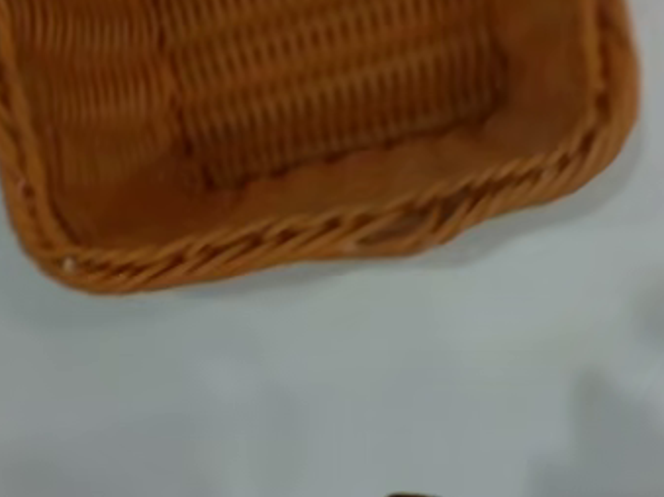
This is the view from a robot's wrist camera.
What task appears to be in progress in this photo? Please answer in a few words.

Possibly approaching or inspecting a basket.

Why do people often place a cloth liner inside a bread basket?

A cloth liner helps to keep the bread warm and catches crumbs.

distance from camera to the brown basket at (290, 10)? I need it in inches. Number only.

17.4

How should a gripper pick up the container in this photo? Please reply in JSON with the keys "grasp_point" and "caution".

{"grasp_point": "the braided rim", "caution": "Grip gently to avoid crushing or bending the weave, and keep the container level while lifting."}

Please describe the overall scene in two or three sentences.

An orange-brown woven basket with a braided rim rests on a pale, smooth surface, and part of it extends beyond the top of the view. The visible part of its interior appears empty. The image is somewhat blurry, and a small dark object is barely visible at the bottom edge.

